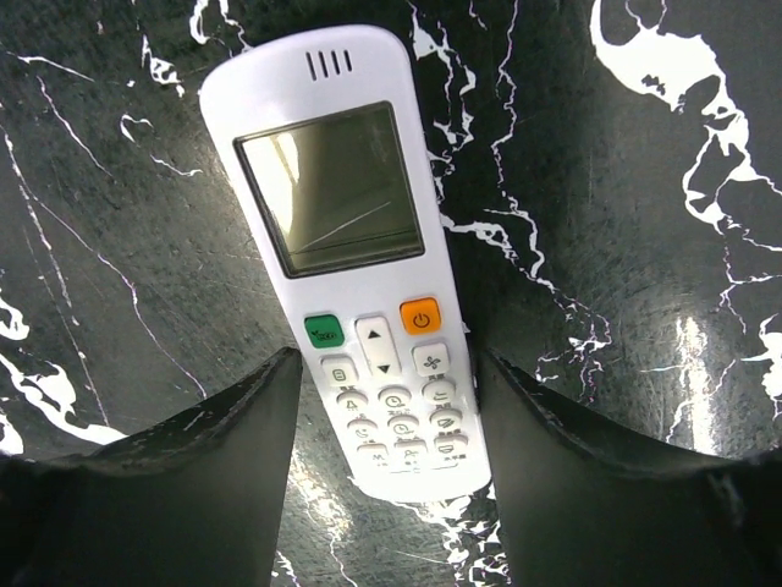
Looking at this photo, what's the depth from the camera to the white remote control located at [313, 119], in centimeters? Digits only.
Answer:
10.1
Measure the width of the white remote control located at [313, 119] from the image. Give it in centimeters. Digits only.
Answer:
4.5
